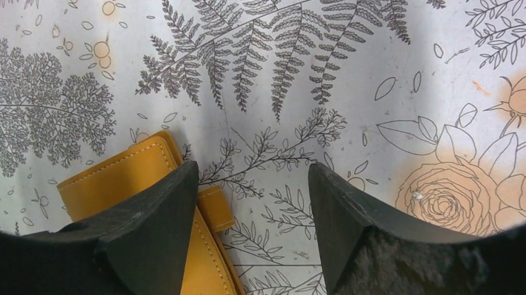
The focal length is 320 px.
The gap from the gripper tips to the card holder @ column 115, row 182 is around 6.8cm.
